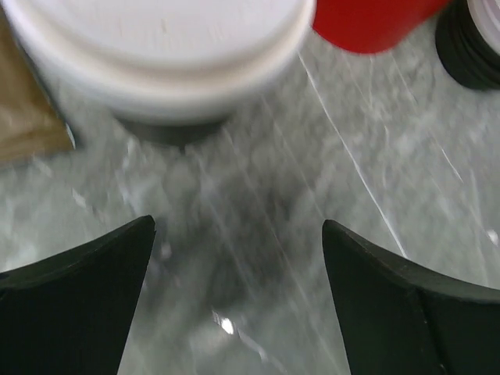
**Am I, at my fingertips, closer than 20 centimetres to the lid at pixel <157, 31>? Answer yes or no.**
Yes.

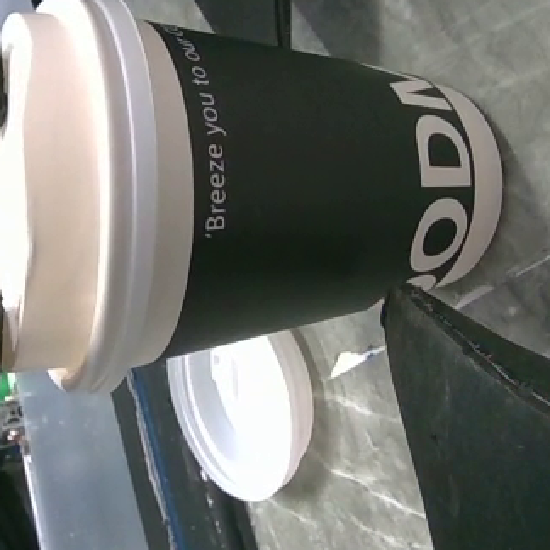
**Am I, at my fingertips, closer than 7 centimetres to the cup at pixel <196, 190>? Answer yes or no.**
Yes.

